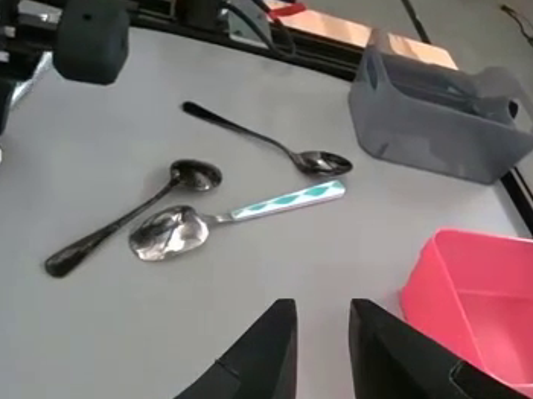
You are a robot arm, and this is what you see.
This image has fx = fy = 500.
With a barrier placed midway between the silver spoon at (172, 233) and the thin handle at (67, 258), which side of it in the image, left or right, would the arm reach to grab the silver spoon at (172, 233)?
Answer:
right
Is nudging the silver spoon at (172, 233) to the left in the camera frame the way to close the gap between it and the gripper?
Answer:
no
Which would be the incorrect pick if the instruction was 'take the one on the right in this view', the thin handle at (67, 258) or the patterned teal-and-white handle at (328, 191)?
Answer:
the thin handle
